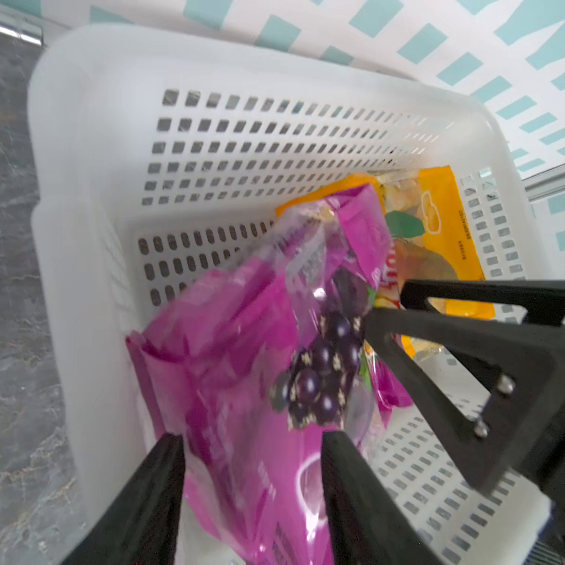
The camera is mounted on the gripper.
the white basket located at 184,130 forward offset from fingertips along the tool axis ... 0.11 metres
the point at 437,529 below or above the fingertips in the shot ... below
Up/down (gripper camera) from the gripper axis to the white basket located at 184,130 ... up
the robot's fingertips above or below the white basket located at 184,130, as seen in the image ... below
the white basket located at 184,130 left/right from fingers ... 0.03 metres left
